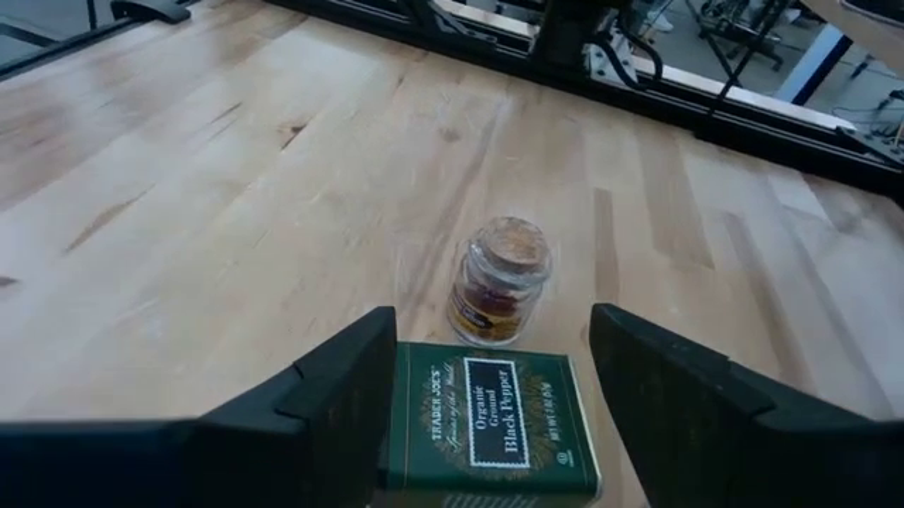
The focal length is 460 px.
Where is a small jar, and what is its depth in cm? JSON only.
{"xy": [503, 270], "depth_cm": 19.7}
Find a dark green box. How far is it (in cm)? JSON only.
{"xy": [488, 449], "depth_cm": 15.9}
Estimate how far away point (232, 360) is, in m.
0.197
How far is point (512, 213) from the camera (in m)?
0.309
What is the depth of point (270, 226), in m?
0.257
